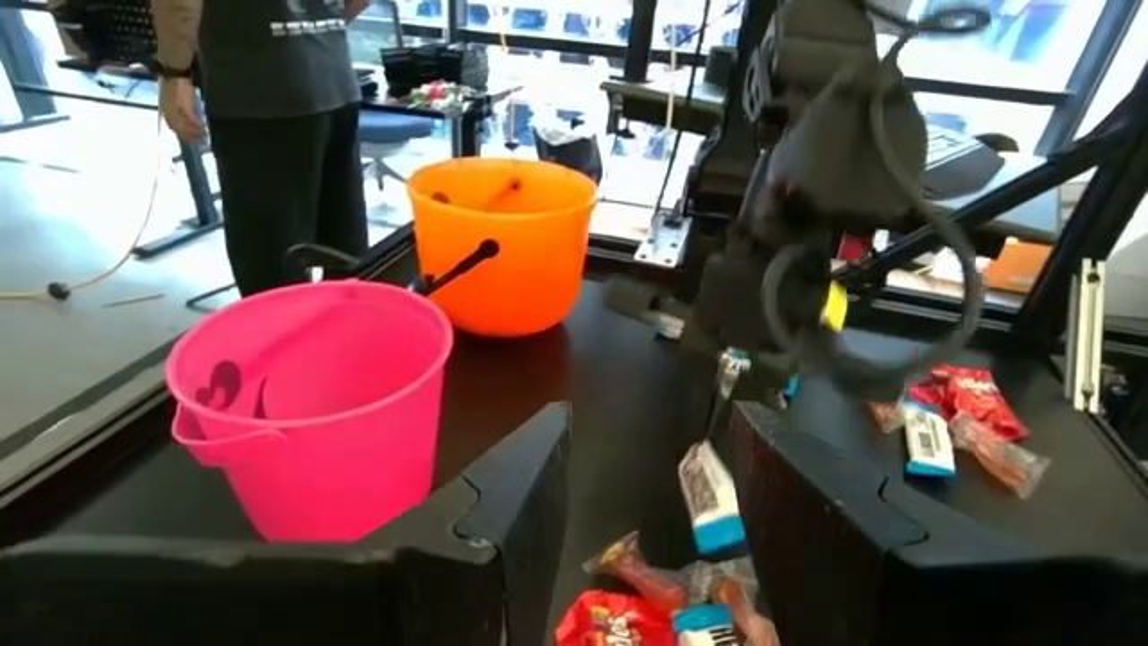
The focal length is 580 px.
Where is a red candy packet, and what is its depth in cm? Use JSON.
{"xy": [607, 618], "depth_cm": 30.7}
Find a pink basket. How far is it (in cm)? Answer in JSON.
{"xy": [305, 370], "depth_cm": 39.2}
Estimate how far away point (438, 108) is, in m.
1.864
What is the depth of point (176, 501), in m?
0.363
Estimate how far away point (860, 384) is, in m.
0.317
